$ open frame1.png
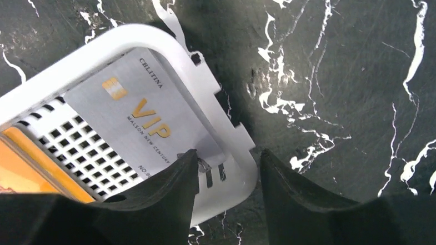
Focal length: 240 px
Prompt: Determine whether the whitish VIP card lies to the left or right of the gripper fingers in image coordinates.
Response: Left.

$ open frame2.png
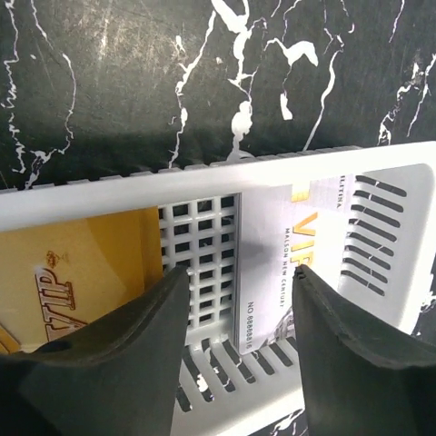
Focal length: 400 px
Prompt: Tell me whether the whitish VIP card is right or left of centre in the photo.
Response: Right.

